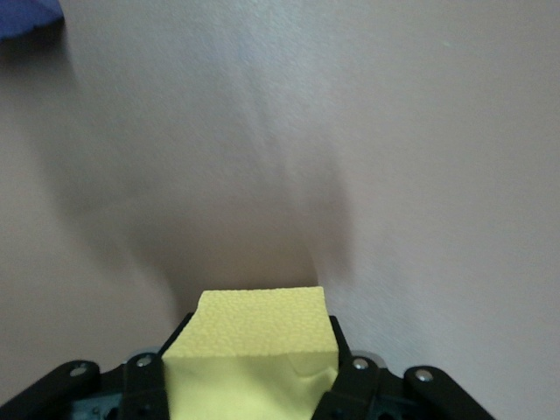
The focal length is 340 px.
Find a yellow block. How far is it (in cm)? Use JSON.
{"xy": [254, 356], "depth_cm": 10.6}
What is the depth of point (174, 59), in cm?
16.0
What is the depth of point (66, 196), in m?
0.17
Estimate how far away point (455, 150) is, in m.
0.16
